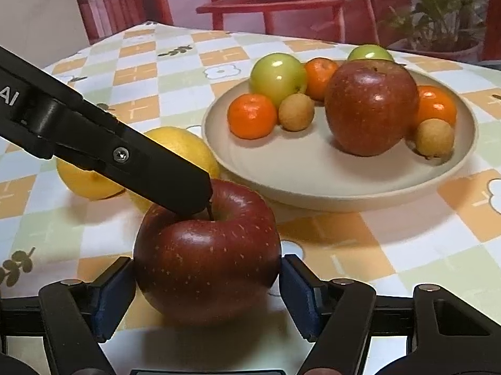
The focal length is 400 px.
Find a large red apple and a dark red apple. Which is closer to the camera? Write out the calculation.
Large red apple: at (200, 272), depth ≈ 12.3 cm
Dark red apple: at (371, 95), depth ≈ 21.9 cm
Compare the depths: 12.3 < 21.9
Closer: large red apple
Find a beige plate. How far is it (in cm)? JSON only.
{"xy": [297, 169], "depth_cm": 25.5}
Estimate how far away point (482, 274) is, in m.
0.16
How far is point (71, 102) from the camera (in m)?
0.09
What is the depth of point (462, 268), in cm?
16.6
